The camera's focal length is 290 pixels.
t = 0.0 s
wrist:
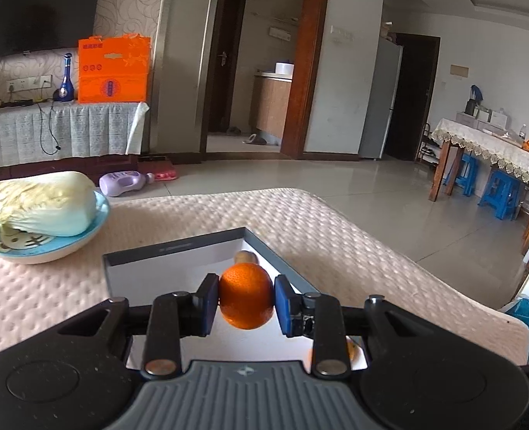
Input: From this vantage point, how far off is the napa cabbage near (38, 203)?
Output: The picture puts the napa cabbage near (38, 203) at a depth of 0.28 metres.
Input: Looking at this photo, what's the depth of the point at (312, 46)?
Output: The point at (312, 46) appears at a camera distance of 2.27 metres.
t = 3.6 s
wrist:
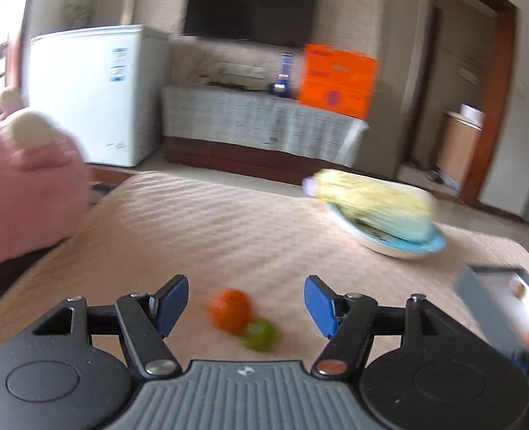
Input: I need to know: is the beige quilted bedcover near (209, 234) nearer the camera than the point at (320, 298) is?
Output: No
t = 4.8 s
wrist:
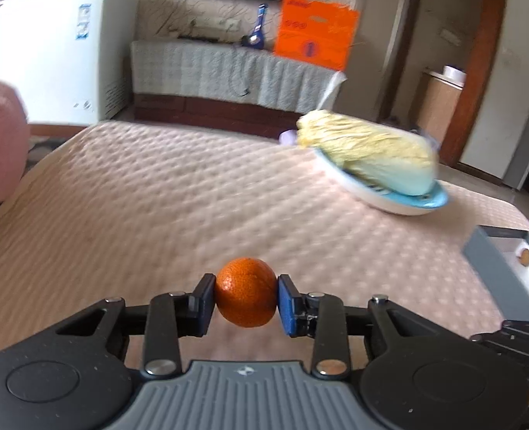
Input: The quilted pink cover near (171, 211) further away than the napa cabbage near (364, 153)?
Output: No
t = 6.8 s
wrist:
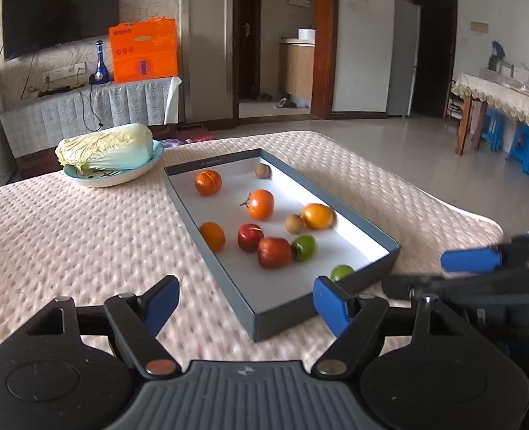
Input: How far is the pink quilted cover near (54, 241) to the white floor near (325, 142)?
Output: The Euclidean distance from the pink quilted cover near (54, 241) to the white floor near (325, 142) measures 0.60 metres.
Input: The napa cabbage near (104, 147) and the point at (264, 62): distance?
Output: From the napa cabbage near (104, 147) to the point at (264, 62) it is 3.42 metres.
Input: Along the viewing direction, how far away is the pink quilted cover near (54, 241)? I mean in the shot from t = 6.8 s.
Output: The distance between the lens and the pink quilted cover near (54, 241) is 0.32 metres.
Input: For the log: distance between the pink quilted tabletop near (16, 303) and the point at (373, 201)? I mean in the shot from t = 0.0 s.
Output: The actual distance between the pink quilted tabletop near (16, 303) and the point at (373, 201) is close to 2.30 metres.
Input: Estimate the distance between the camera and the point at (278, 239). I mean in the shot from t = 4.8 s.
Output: The distance from the camera to the point at (278, 239) comes out to 0.26 metres.
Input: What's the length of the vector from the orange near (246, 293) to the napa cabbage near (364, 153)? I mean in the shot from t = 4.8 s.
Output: The distance from the orange near (246, 293) to the napa cabbage near (364, 153) is 0.28 metres.
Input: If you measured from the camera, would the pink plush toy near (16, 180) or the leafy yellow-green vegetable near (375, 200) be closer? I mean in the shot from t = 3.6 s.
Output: The pink plush toy near (16, 180) and the leafy yellow-green vegetable near (375, 200) differ in depth, and the closer of them is the pink plush toy.
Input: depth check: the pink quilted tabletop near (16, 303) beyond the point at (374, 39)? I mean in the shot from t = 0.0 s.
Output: No
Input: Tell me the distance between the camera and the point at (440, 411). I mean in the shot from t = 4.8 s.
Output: The camera depth at the point at (440, 411) is 0.04 metres.
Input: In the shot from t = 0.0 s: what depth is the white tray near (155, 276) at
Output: The white tray near (155, 276) appears at a camera distance of 0.29 metres.
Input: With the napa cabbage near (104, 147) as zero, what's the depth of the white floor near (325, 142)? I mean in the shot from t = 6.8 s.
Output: How much farther the white floor near (325, 142) is than the napa cabbage near (104, 147) from the camera: 0.22 metres.
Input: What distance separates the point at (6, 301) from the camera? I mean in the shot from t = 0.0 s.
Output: Looking through the camera, the point at (6, 301) is about 0.21 metres away.
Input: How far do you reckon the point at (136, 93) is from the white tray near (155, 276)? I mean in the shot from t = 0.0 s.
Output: The distance from the point at (136, 93) to the white tray near (155, 276) is 1.47 metres.
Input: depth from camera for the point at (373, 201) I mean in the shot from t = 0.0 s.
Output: The estimated depth of the point at (373, 201) from the camera is 2.20 metres.
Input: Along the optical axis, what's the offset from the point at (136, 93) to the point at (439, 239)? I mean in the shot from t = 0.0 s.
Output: The difference in camera distance, the point at (439, 239) minus the point at (136, 93), is 0.34 metres.
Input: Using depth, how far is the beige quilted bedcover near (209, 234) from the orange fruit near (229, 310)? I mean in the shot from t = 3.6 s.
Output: The beige quilted bedcover near (209, 234) and the orange fruit near (229, 310) sit about 0.15 metres from each other.
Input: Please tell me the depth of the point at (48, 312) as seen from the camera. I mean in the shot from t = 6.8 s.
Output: Relative to the camera, the point at (48, 312) sits at a depth of 0.07 metres.
